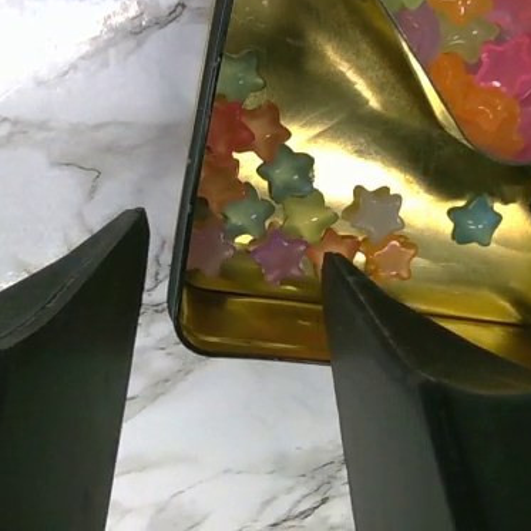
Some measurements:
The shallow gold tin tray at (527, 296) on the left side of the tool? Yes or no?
No.
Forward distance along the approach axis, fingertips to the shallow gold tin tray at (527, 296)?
3.7 cm or so.
